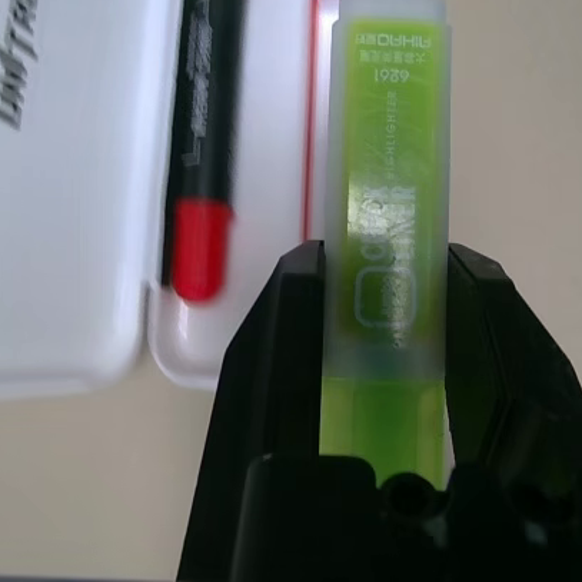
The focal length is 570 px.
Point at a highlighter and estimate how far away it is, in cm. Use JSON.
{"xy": [388, 218], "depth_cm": 11.3}
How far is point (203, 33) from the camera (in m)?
0.192
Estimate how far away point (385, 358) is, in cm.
11.0
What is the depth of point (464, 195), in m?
0.184
